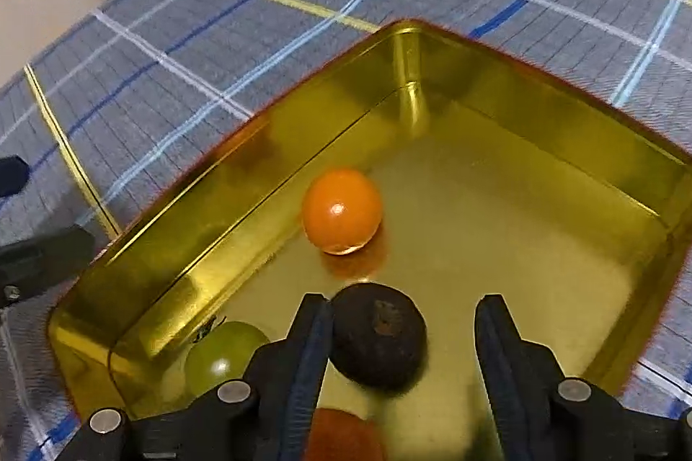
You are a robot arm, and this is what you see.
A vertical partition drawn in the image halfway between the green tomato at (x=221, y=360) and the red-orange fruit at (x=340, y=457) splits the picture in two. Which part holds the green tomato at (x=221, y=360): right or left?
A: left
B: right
A
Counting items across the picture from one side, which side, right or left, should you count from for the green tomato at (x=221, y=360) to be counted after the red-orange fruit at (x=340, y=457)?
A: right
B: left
A
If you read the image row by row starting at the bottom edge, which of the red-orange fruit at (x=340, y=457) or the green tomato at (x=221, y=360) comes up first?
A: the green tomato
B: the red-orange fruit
B
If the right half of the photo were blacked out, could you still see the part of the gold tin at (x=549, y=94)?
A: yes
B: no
B
